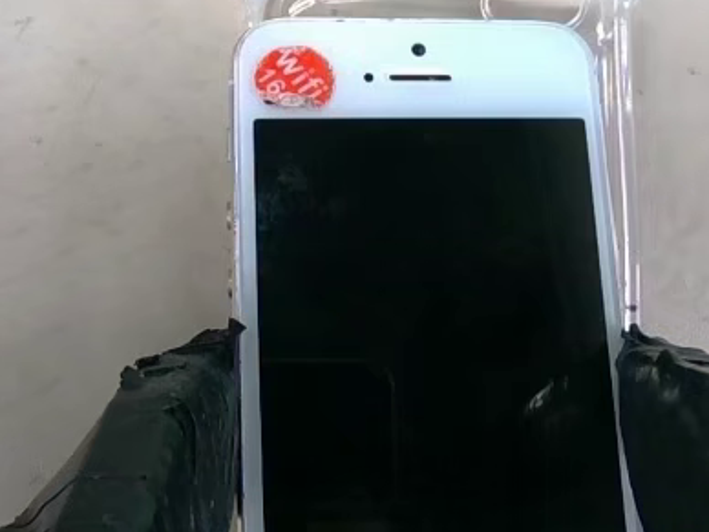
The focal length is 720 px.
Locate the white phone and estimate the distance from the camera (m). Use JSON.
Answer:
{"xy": [430, 401], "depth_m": 0.096}

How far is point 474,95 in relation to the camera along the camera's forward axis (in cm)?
11.0

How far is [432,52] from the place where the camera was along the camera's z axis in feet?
0.364

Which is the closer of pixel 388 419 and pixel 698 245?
pixel 388 419

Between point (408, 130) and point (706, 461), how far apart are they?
0.060m

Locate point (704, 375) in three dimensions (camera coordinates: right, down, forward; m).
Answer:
(0.038, 0.012, 0.076)

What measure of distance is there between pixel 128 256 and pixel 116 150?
0.018 m

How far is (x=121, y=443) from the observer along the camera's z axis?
6.7 centimetres

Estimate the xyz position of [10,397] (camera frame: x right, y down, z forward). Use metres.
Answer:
(-0.052, 0.020, 0.107)

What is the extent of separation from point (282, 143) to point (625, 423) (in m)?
0.062

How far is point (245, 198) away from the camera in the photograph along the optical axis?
0.104m

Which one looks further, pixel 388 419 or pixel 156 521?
pixel 388 419

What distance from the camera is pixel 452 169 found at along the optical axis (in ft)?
0.350

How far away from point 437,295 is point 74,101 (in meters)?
0.069

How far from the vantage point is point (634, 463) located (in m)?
0.092

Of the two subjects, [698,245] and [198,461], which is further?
[698,245]

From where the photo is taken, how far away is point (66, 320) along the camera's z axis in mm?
111

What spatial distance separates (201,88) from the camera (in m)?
0.124
